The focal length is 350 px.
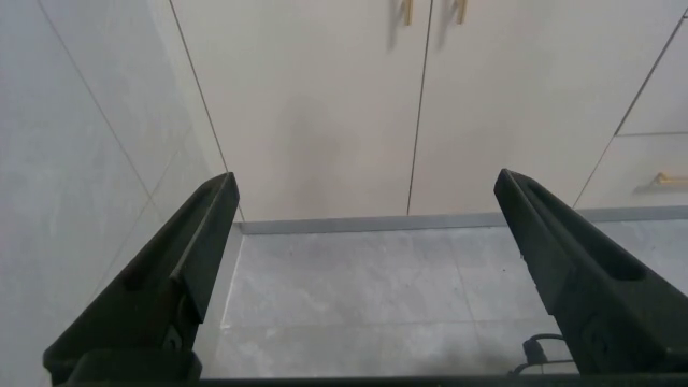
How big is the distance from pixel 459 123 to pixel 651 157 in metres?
0.46

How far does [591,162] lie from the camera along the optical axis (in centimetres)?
75.8

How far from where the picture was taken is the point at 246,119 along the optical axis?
2.130ft

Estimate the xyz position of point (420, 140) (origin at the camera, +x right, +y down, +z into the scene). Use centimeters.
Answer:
(15.3, -11.2, 69.7)

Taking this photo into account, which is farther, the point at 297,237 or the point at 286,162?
the point at 297,237

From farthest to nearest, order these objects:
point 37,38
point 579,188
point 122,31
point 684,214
point 684,214
point 579,188
point 122,31
point 37,38

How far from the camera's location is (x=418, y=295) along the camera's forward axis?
2.662ft

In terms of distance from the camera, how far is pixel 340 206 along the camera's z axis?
81.5 cm

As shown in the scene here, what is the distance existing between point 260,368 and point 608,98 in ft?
2.79

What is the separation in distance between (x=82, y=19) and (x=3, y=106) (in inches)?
6.21

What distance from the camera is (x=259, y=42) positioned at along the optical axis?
0.56 meters

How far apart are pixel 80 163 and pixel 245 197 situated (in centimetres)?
38.7

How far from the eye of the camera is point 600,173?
0.78 meters

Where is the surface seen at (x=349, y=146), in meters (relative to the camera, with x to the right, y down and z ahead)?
(0.012, -0.099, 0.699)

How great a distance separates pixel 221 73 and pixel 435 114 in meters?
0.39

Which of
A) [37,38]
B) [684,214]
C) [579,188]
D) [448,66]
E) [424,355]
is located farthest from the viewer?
[684,214]

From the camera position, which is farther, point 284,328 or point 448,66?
point 284,328

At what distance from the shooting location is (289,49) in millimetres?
566

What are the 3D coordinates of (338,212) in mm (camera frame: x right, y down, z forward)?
(-13, 37, 825)

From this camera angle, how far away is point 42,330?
1.181ft

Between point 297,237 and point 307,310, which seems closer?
point 307,310

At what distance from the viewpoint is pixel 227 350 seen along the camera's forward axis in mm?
721

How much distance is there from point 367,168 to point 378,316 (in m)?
0.33
